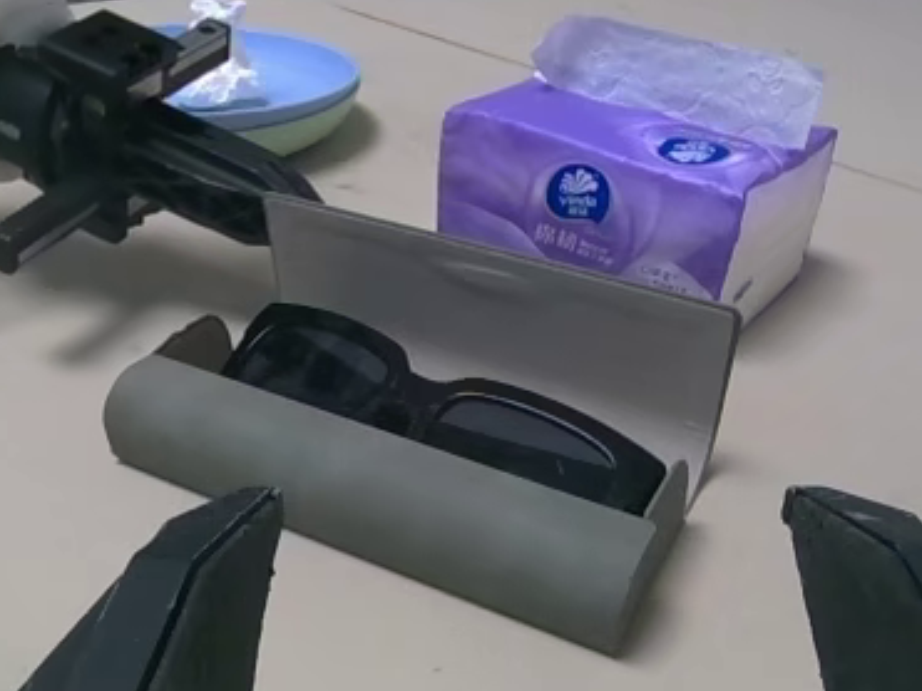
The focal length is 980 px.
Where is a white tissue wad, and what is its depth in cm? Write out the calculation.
Location: (729, 90)
Edge pixels: (537, 47), (816, 109)
Size in the image = √((816 − 537)² + (109 − 47)²) = 286 px
Real size ≈ 10.7 cm
Distance from the camera = focal length × real size ÷ size in the image = 980 × 10.7 ÷ 286 = 36.7 cm
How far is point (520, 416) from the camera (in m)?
0.26
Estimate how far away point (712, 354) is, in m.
0.27
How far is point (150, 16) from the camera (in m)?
0.72
